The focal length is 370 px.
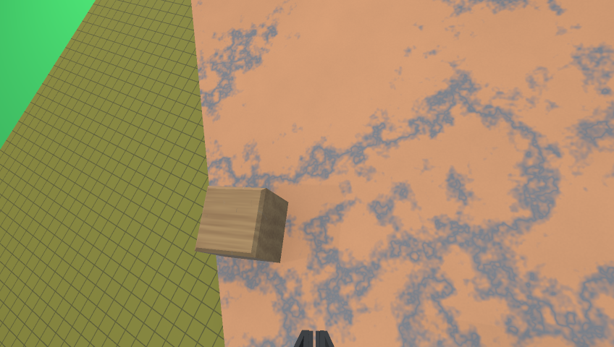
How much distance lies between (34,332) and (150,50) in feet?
0.626

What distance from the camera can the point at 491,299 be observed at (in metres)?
0.144

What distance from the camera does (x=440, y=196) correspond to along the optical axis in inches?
6.36

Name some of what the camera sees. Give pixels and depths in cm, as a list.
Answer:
- block (242, 223): 15.5 cm

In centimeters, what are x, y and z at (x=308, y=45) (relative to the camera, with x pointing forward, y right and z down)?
(21.0, 0.1, -7.3)

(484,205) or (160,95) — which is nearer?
(484,205)

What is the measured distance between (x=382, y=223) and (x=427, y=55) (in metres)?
0.088

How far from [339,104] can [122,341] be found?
0.557ft

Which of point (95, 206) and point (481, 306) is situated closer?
point (481, 306)

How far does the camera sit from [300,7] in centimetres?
22.1

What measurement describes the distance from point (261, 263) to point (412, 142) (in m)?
0.093

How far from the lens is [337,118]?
0.623 ft

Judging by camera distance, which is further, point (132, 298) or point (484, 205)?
point (132, 298)

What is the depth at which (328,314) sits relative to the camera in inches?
6.36

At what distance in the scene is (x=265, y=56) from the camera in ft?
0.715

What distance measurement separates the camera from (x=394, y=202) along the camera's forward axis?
167mm

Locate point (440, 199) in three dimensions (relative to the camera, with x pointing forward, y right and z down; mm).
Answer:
(161, 59, 11)

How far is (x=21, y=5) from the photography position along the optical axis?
171.3cm
